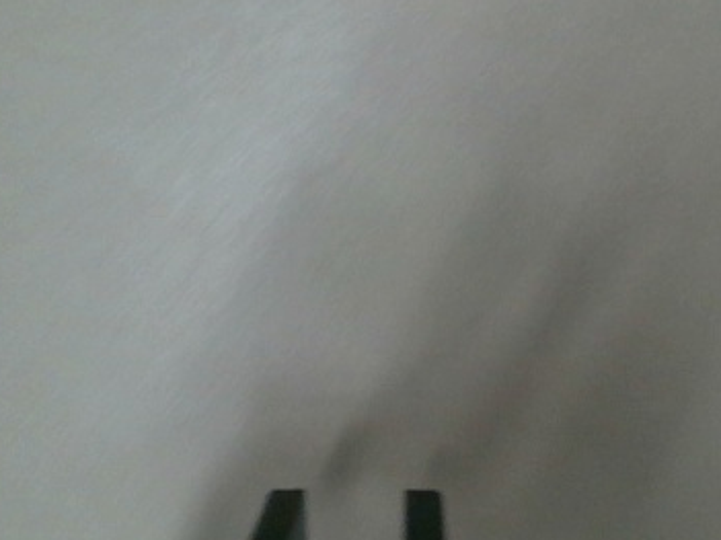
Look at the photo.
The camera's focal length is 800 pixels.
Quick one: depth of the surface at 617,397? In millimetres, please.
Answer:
I'd estimate 179 mm.
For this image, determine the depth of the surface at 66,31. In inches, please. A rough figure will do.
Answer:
7 in or so.
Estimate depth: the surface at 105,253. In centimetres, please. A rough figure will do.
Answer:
It's roughly 18 cm from the lens.
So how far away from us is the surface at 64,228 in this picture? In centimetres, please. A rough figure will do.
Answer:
Around 18 cm.
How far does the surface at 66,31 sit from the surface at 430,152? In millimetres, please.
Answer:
I'd say 84 mm.
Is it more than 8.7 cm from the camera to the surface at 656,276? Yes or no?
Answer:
Yes
